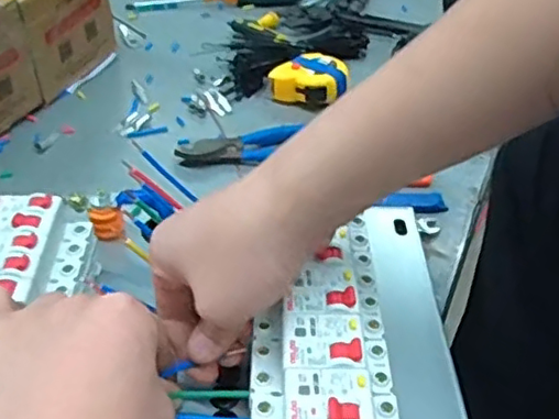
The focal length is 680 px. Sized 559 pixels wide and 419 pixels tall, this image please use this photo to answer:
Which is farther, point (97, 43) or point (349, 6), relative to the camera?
point (349, 6)

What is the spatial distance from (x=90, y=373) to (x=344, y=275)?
0.516 feet

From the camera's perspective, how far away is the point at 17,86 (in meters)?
0.64

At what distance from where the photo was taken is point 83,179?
60.0cm

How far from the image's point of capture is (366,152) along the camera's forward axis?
317 mm

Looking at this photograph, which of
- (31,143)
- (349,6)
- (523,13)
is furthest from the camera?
(349,6)

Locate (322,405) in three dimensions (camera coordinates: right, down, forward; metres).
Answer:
(0.021, 0.096, 0.335)

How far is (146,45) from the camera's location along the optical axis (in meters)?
0.80

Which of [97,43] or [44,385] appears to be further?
[97,43]

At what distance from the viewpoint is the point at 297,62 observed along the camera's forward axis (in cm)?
70.5

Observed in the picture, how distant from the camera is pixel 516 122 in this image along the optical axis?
315 millimetres

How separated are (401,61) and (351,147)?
46 mm

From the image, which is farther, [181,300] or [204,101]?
[204,101]

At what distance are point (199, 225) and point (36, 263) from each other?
4.77 inches

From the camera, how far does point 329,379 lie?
1.137ft

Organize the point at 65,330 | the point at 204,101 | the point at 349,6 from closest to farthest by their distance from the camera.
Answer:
the point at 65,330
the point at 204,101
the point at 349,6

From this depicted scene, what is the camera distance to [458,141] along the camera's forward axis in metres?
0.32

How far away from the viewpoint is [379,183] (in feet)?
1.08

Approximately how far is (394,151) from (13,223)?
0.810ft

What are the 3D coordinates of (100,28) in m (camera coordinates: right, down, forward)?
(-0.193, -0.196, 0.730)

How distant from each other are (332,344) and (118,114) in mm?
405

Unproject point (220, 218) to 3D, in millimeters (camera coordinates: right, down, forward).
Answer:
(-29, 4, 337)

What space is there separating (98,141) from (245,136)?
0.459ft
